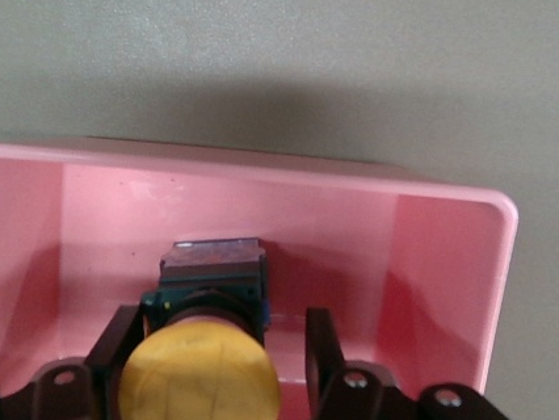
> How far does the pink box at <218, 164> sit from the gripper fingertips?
Roughly 2.6 in.
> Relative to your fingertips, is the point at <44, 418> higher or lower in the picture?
Lower.
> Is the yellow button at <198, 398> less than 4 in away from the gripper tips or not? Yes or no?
Yes
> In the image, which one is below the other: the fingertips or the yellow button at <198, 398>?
The yellow button at <198, 398>.
